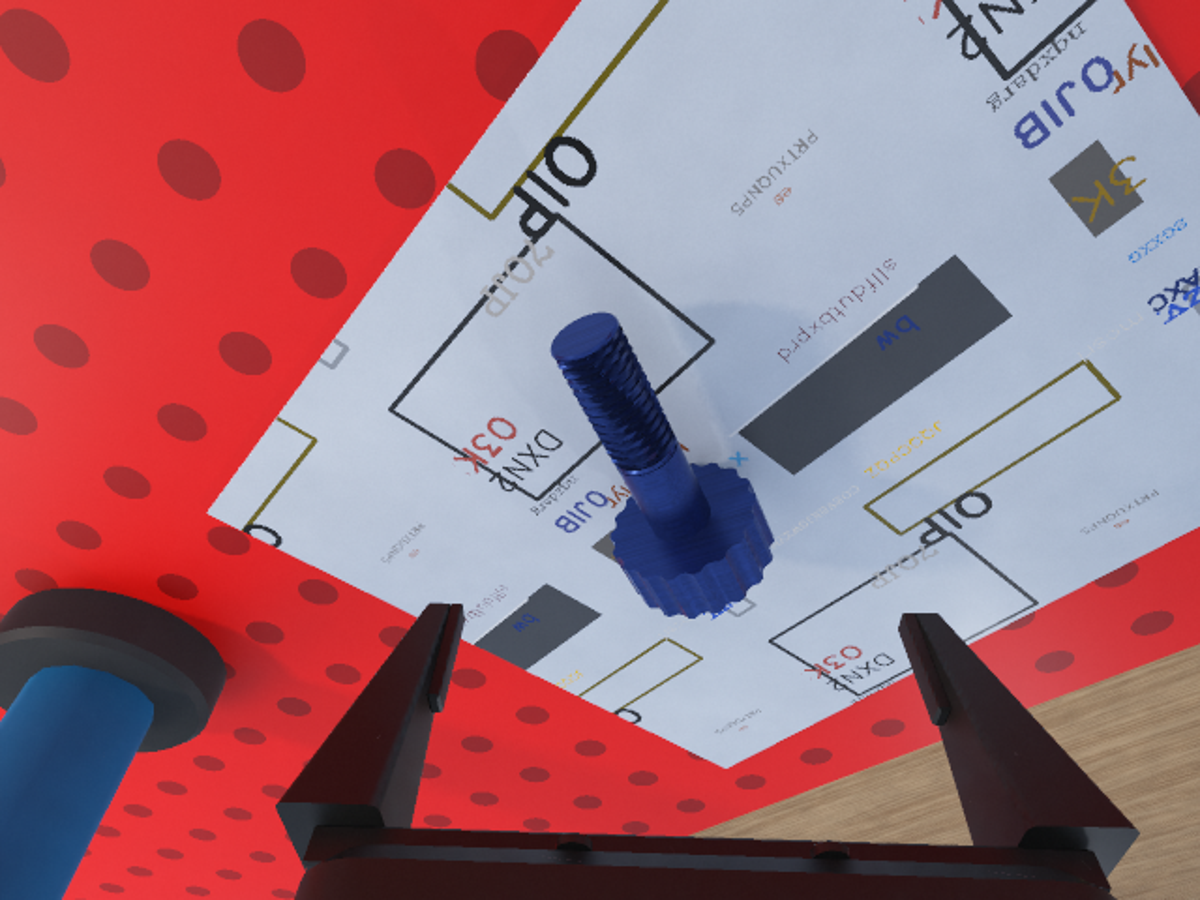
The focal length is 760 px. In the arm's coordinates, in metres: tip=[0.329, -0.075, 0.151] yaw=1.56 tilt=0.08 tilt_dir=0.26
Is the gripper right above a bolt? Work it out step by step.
Bolt: at (685, 525)
Spot straight below the gripper: (658, 350)
Offset right in the image ≈ 0.008 m
Offset up in the image ≈ -0.040 m
Image right, in the arm's axes = (cos(yaw), sin(yaw)) = (cos(1.56), sin(1.56)) = (0.011, 1.000)
Image up, in the arm's axes = (-sin(yaw), cos(yaw)) = (-1.000, 0.011)
Move = offset right × image right + offset up × image up = 0.008 × (0.011, 1.000) + (-0.040) × (-1.000, 0.011) = (0.040, 0.008) m
Target = tip + move = (0.329, -0.075) + (0.040, 0.008) = (0.369, -0.067) m
Distance to move = √(0.040² + 0.008²) = 0.041 m
Lined up (within 0.02 m)? 0.041 ≥ 0.02, so no
